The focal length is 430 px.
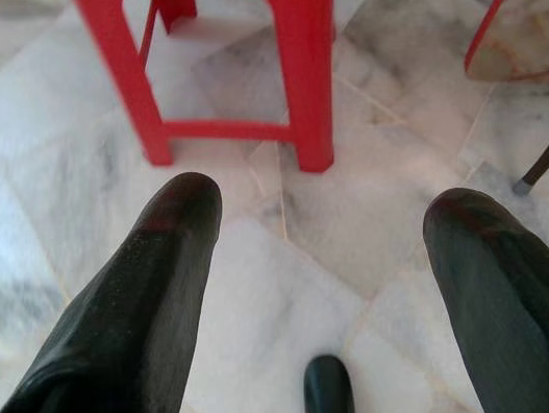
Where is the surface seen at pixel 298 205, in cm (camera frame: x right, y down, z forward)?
(4.2, 0.0, 75.3)

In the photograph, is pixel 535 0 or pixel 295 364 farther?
pixel 295 364

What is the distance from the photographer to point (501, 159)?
0.778 m

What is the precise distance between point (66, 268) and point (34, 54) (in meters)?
0.479

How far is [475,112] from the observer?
0.811 m

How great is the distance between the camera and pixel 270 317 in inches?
27.19

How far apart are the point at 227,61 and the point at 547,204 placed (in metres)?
0.675

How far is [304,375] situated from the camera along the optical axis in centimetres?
65.8

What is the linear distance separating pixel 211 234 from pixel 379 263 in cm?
64.7

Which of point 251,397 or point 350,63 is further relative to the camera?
point 350,63

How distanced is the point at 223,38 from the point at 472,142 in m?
0.549

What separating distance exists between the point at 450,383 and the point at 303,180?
405mm

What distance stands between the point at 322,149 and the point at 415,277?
0.263 m

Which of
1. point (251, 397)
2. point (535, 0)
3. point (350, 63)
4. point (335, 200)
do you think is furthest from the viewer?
point (350, 63)

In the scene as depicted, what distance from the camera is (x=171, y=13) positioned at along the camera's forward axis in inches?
34.68

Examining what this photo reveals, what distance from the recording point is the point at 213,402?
25.92 inches

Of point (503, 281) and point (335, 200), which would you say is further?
point (335, 200)

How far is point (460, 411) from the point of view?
634mm

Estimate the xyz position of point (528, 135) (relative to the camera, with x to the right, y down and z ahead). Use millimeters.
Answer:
(494, -138, 793)

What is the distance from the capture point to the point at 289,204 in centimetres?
75.5

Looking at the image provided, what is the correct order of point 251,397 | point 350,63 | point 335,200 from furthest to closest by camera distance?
point 350,63 > point 335,200 > point 251,397

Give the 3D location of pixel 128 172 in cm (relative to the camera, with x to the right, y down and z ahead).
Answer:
(-27.3, -6.3, 79.7)

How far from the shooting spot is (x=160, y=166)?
0.800 m
